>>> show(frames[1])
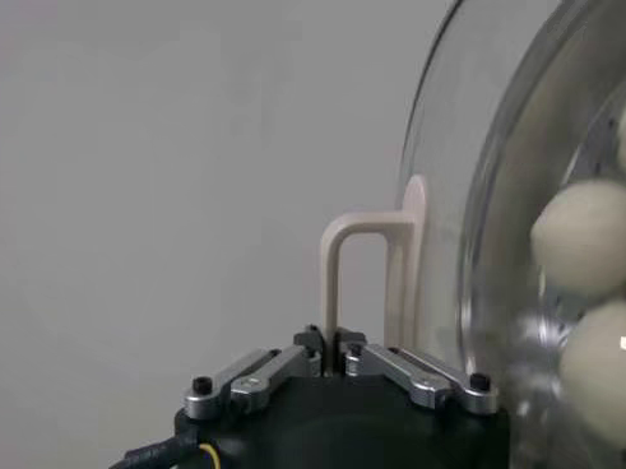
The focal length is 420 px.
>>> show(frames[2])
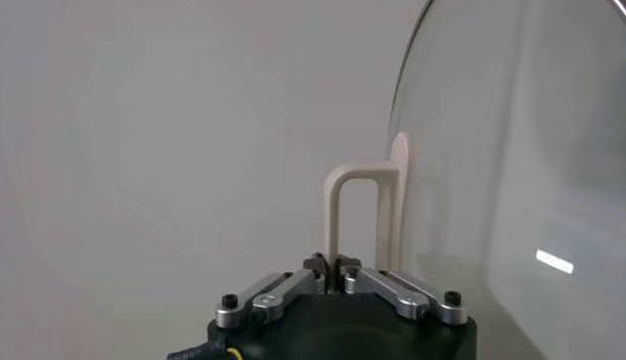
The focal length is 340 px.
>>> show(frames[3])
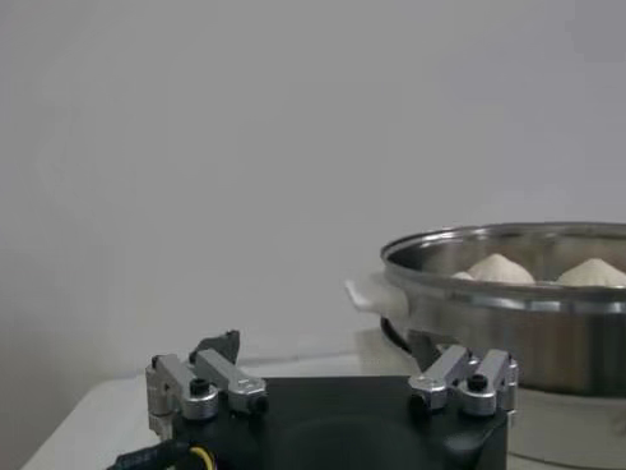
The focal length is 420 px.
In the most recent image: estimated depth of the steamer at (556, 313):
0.268 meters
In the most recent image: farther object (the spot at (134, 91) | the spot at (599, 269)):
the spot at (134, 91)
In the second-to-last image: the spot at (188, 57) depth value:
0.509 meters
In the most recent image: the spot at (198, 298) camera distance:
0.654 meters
